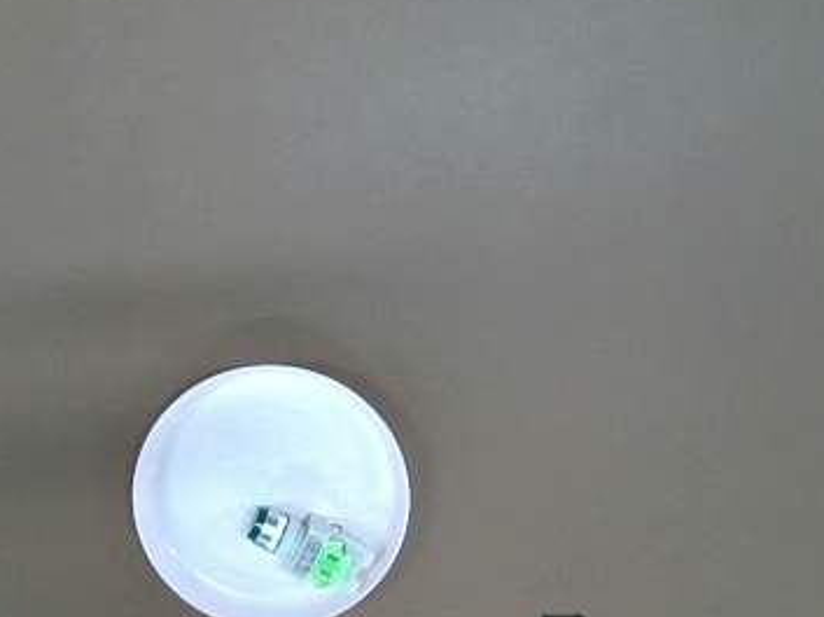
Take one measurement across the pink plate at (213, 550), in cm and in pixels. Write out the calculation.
True size ≈ 18.6 cm
Edge pixels: (131, 497), (409, 497)
Size in pixels = 409 - 131 = 278 px
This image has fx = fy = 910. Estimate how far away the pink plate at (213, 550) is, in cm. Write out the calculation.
Depth = focal length * true size / size in pixels = 910 * 18.6 / 278 = 60.9 cm
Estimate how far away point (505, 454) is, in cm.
61.5
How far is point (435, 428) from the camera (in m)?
0.612
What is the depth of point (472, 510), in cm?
62.1
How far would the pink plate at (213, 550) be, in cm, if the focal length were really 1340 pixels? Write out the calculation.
Depth = focal length * true size / size in pixels = 1340 * 18.6 / 278 = 89.7 cm
